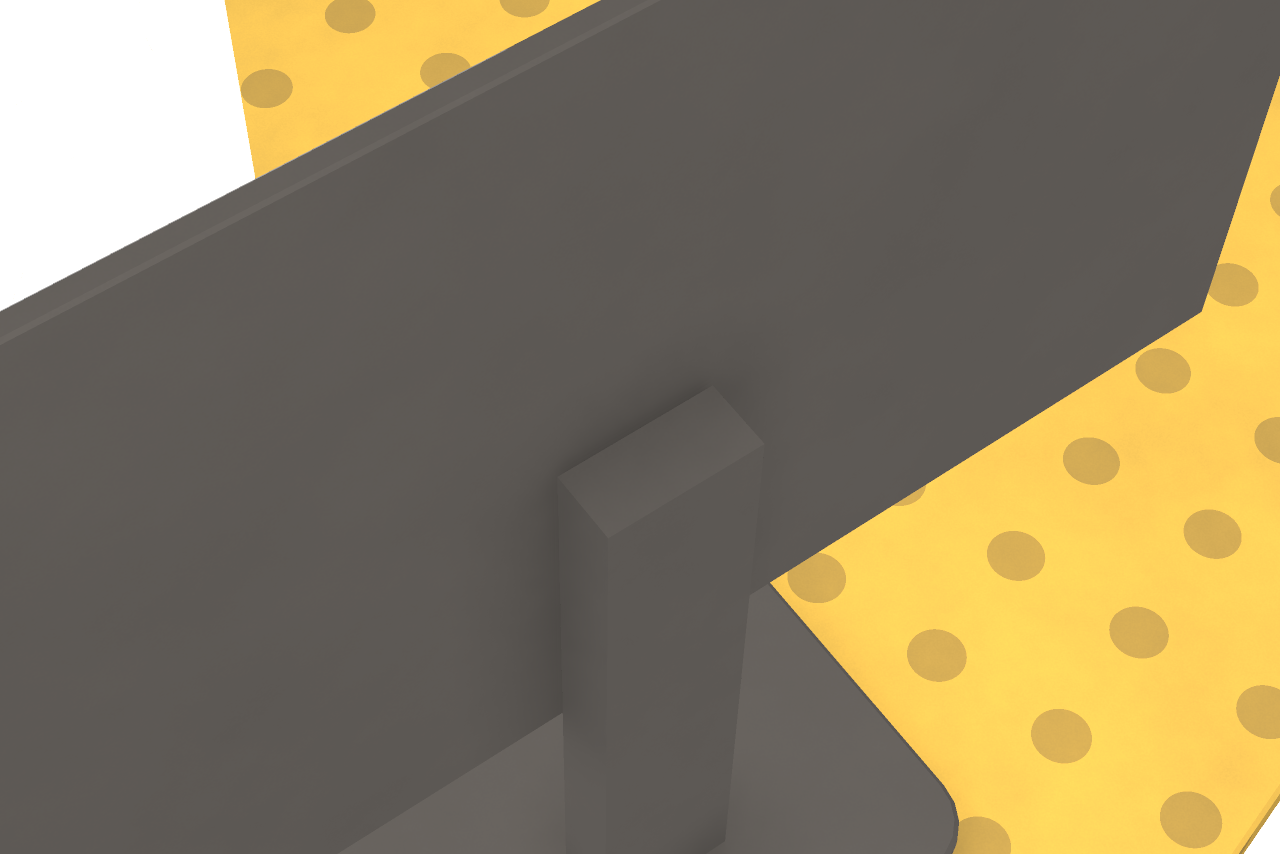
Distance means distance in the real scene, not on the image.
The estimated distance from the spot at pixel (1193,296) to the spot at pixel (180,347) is 469 millimetres.
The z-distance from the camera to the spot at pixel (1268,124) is 1174 millimetres.
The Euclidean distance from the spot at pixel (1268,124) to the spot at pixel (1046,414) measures 199 millimetres.
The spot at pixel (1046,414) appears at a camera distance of 1082 millimetres.
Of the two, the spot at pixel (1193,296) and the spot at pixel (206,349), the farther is the spot at pixel (1193,296).
